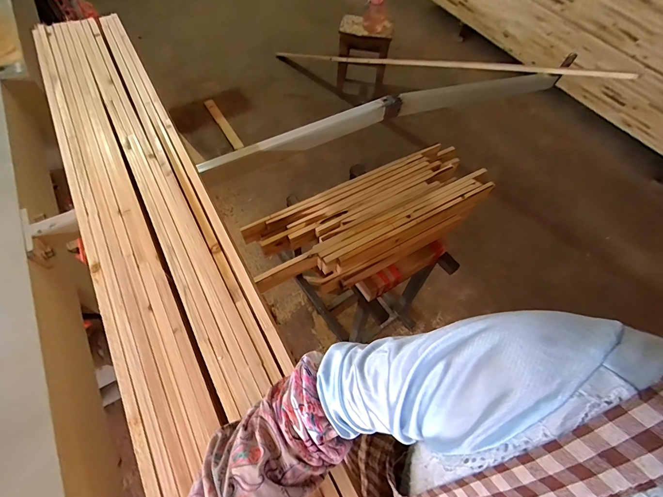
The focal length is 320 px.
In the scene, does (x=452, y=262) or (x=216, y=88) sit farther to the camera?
(x=216, y=88)

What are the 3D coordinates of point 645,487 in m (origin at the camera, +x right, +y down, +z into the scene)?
(0.128, 0.097, 0.131)

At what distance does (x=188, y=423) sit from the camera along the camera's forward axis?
1.247 feet

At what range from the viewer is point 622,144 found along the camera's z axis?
4.926 feet

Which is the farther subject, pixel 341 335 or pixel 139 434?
pixel 341 335

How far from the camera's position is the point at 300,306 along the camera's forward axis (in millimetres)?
1403

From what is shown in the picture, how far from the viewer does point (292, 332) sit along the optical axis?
1.366 meters

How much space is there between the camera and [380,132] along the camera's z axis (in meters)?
1.796

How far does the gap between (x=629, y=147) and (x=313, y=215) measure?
159.7 centimetres

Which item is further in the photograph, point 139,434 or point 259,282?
point 259,282

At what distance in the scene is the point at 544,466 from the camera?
15.2cm

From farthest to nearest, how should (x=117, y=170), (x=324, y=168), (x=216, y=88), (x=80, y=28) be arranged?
(x=216, y=88), (x=324, y=168), (x=80, y=28), (x=117, y=170)

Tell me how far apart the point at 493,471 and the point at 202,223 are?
477mm

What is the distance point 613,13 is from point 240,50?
2102 mm

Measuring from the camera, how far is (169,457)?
35.9 cm

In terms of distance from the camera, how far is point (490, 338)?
182 millimetres

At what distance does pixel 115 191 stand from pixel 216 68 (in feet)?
6.419

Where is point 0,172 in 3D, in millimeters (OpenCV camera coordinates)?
(-627, -144, 607)

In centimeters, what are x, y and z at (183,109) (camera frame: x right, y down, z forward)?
(-90.3, -85.0, 195.6)

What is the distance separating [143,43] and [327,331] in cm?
225.9

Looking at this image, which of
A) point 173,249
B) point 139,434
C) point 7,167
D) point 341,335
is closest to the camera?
point 139,434

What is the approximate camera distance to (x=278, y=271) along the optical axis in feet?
2.292

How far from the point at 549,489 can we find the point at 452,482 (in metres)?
0.054
